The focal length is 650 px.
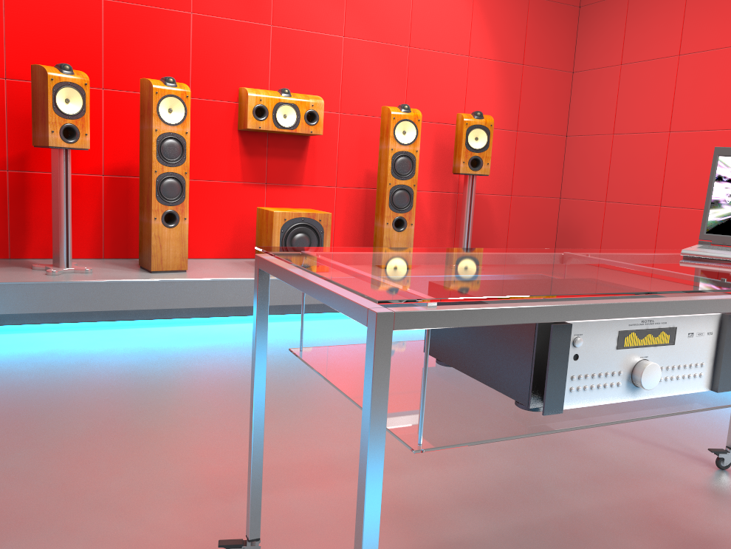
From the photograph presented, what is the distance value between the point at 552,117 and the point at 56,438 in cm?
441

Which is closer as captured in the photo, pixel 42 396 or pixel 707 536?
pixel 707 536

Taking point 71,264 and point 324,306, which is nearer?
point 71,264

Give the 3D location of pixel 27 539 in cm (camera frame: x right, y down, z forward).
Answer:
(-75, 59, 146)

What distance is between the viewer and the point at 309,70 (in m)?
4.32

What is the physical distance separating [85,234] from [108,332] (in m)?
0.92

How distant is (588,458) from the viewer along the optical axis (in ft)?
6.79

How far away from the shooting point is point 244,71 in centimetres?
414

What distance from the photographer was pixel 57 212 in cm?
339

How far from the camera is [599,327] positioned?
1036 millimetres

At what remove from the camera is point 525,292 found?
936 mm

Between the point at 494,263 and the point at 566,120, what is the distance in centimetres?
444

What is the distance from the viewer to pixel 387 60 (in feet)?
14.9

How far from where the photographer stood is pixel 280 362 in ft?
9.55

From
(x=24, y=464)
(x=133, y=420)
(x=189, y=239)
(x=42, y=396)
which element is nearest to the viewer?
(x=24, y=464)

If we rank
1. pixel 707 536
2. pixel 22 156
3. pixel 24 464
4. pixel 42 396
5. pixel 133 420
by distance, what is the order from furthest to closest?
pixel 22 156
pixel 42 396
pixel 133 420
pixel 24 464
pixel 707 536

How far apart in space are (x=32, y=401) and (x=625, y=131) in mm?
4205

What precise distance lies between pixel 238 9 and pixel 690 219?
319 centimetres

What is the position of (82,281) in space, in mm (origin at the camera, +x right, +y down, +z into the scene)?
(-1384, 33, 3200)

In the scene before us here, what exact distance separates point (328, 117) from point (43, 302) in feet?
7.16

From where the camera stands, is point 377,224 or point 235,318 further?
point 377,224

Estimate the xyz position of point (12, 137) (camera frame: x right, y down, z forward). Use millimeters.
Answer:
(-1972, -768, 3663)

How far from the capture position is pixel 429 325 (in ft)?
2.78
